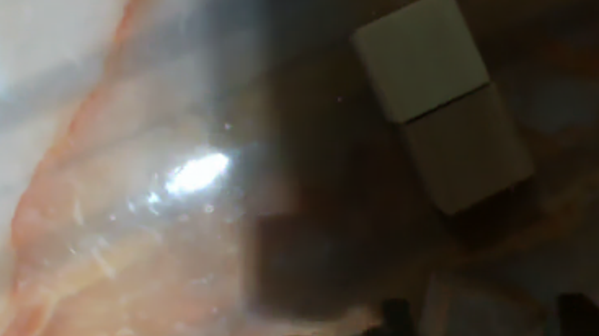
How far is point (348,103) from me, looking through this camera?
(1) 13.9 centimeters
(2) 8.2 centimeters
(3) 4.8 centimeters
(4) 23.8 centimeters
4
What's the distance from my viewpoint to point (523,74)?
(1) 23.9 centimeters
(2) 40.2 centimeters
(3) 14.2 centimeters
1
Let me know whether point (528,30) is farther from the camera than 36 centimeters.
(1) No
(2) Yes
1
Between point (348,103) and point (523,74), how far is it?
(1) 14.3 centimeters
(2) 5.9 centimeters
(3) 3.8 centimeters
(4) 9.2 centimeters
2
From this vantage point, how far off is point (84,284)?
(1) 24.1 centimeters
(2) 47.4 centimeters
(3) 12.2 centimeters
1
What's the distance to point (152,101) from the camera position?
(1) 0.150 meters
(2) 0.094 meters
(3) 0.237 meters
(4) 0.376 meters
3
